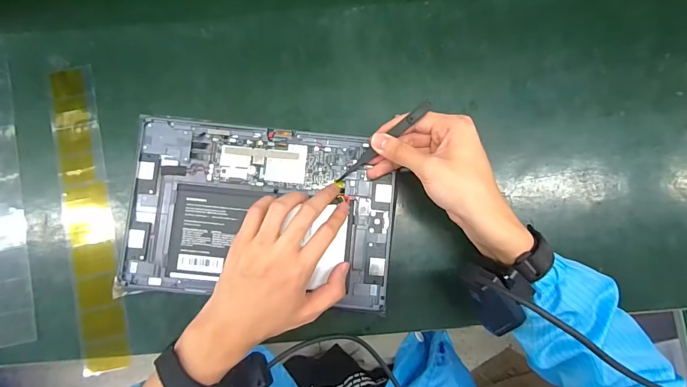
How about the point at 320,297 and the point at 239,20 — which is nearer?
the point at 320,297

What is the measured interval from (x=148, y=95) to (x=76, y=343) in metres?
0.270

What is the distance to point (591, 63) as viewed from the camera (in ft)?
1.324

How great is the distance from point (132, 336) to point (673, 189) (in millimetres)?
589

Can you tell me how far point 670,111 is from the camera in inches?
15.78

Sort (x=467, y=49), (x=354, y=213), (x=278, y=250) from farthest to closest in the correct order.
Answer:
(x=467, y=49), (x=354, y=213), (x=278, y=250)

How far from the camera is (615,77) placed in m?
0.403

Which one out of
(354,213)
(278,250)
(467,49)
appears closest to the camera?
(278,250)

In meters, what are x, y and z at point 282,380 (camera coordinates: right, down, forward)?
(-0.080, 0.248, 0.484)

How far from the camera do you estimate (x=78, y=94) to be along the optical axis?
39.8cm

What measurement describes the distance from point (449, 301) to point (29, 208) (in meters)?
0.453

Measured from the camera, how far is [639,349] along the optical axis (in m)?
0.317

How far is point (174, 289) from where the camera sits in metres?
0.351

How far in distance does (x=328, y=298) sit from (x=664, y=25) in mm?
474

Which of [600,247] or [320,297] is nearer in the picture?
[320,297]

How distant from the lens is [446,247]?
387 mm

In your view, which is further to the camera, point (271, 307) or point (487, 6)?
point (487, 6)

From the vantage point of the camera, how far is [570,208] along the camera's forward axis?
1.276ft

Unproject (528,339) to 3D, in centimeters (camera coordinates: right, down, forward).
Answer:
(16.7, 13.2, 33.0)

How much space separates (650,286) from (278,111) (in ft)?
1.427

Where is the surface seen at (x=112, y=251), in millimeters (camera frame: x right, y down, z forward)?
(-243, 61, 385)

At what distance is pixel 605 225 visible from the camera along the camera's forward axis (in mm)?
388

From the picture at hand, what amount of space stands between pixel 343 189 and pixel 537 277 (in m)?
0.189
